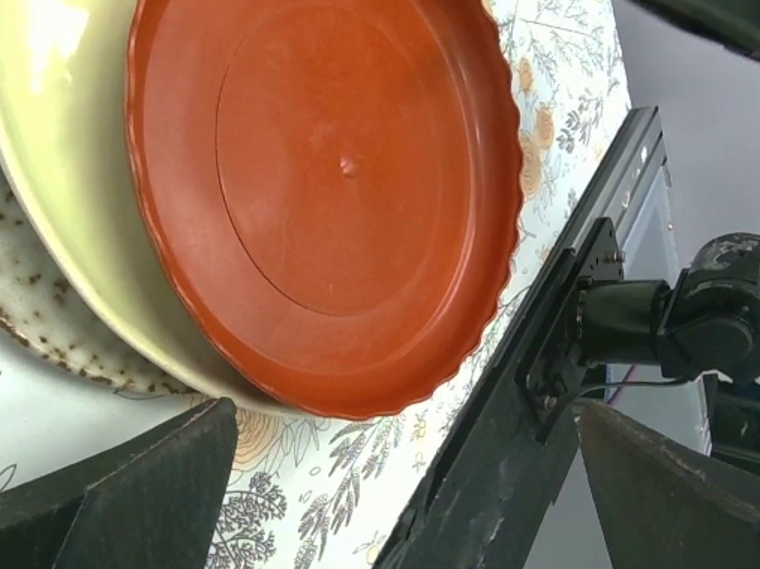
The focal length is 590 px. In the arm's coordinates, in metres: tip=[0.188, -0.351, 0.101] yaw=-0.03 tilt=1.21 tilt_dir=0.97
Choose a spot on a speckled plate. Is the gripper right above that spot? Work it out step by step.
Speckled plate: pixel (9, 271)
Where the gripper would land: (287, 406)
Error right in the picture ≈ -0.063 m
Error up in the picture ≈ 0.035 m
Picture right, in the arm's axes = (cos(yaw), sin(yaw)) = (cos(-0.03), sin(-0.03)) = (1.000, -0.030)
Picture up, in the arm's axes = (-sin(yaw), cos(yaw)) = (0.030, 1.000)
Move = error right × picture right + error up × picture up = -0.063 × (1.000, -0.030) + 0.035 × (0.030, 1.000) = (-0.062, 0.037) m
Target = tip + move = (0.188, -0.351) + (-0.062, 0.037) = (0.126, -0.314) m
Length of the move = √((-0.062)² + 0.037²) = 0.072 m
Lined up (within 0.02 m)? 0.072 ≥ 0.02, so no
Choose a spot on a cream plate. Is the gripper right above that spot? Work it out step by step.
Cream plate: pixel (45, 38)
Where the gripper would land: (287, 406)
Error right in the picture ≈ -0.064 m
Error up in the picture ≈ 0.087 m
Picture right, in the arm's axes = (cos(yaw), sin(yaw)) = (cos(-0.03), sin(-0.03)) = (1.000, -0.030)
Picture up, in the arm's axes = (-sin(yaw), cos(yaw)) = (0.030, 1.000)
Move = error right × picture right + error up × picture up = -0.064 × (1.000, -0.030) + 0.087 × (0.030, 1.000) = (-0.061, 0.089) m
Target = tip + move = (0.188, -0.351) + (-0.061, 0.089) = (0.127, -0.262) m
Length of the move = √((-0.061)² + 0.089²) = 0.108 m
Lined up (within 0.02 m)? 0.108 ≥ 0.02, so no
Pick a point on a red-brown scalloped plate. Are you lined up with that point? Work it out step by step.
Red-brown scalloped plate: pixel (323, 125)
Where the gripper would land: (287, 406)
Error right in the picture ≈ 0.019 m
Error up in the picture ≈ 0.093 m
Picture right, in the arm's axes = (cos(yaw), sin(yaw)) = (cos(-0.03), sin(-0.03)) = (1.000, -0.030)
Picture up, in the arm's axes = (-sin(yaw), cos(yaw)) = (0.030, 1.000)
Move = error right × picture right + error up × picture up = 0.019 × (1.000, -0.030) + 0.093 × (0.030, 1.000) = (0.022, 0.092) m
Target = tip + move = (0.188, -0.351) + (0.022, 0.092) = (0.210, -0.259) m
Length of the move = √(0.022² + 0.092²) = 0.095 m
Lined up (within 0.02 m)? 0.095 ≥ 0.02, so no
